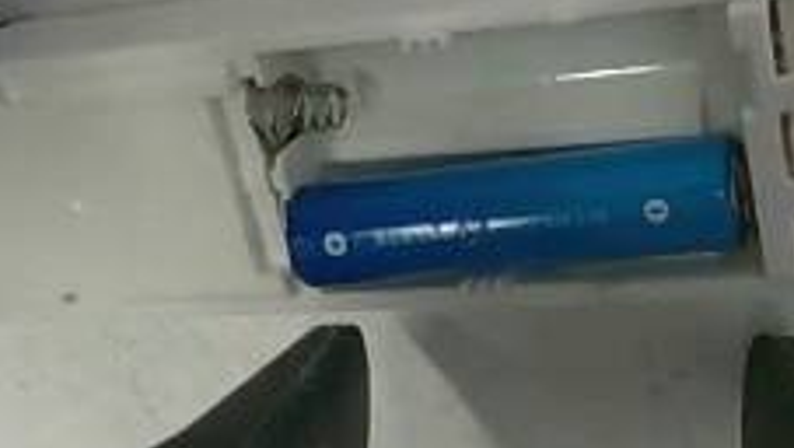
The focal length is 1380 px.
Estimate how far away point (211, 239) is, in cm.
13.7
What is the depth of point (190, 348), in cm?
17.3
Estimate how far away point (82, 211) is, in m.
0.14
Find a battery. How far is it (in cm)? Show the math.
Location: (620, 201)
Edges: (286, 238), (739, 190)
Span in pixels = sqrt((739 - 286)**2 + (238 - 190)**2) = 456 px
Actual span ~ 4.3 cm
Distance = focal length * actual span / span in pixels = 1380 * 4.3 / 456 = 13.0 cm
